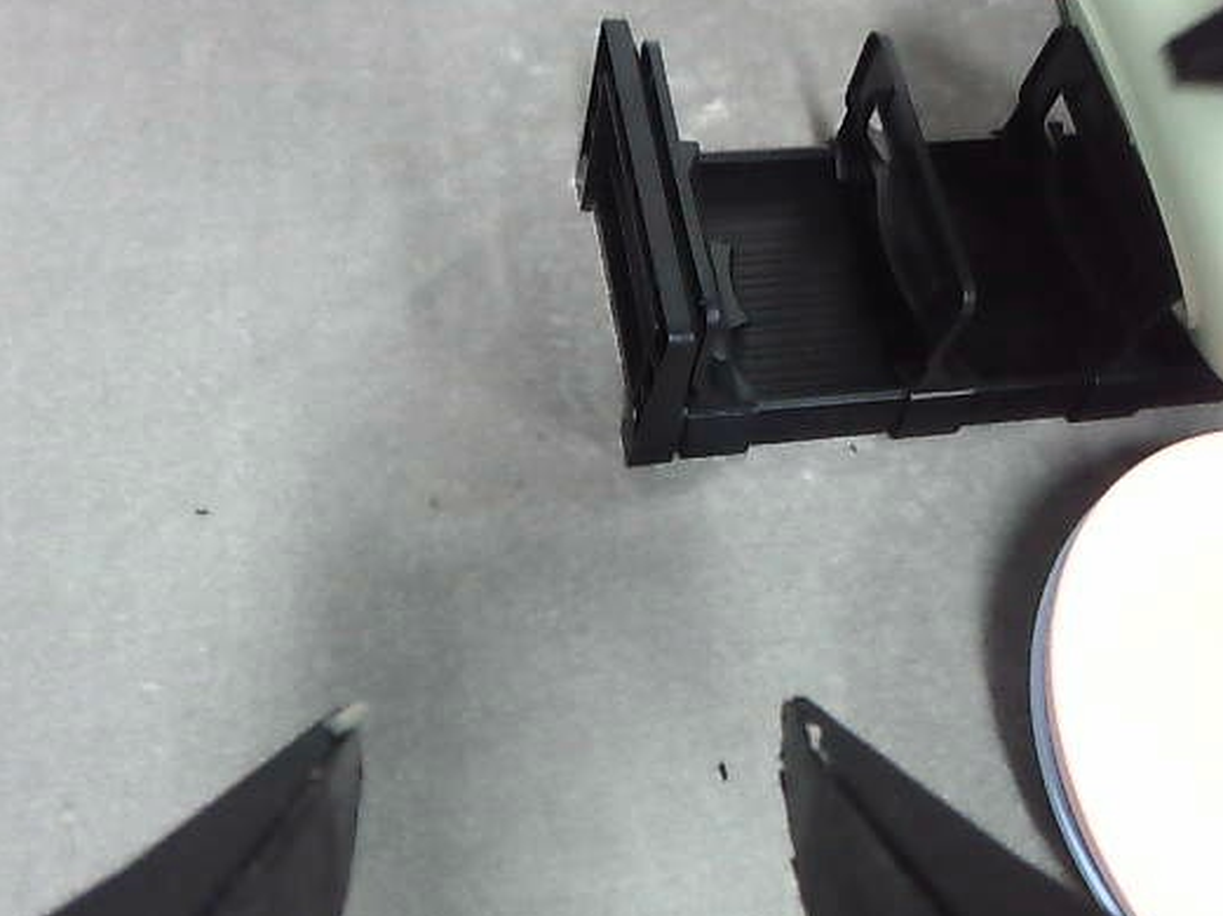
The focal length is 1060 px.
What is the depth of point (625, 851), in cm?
31.1
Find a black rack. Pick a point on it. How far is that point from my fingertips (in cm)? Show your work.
Where the fingertips would meet: at (582, 736), depth ≈ 12.3 cm
Black rack: at (893, 280), depth ≈ 36.7 cm
Forward = object depth − fingertip depth = 36.7 − 12.3 = 24.4 cm
Right of the fingertips ≈ 10.9 cm
Down from the fingertips ≈ -9.8 cm
Straight-line distance = √(forward² + right² + down²) = √(24.4² + 10.9² + (-9.8)²) = 28.5 cm
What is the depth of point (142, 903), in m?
0.08
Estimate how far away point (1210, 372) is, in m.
0.37
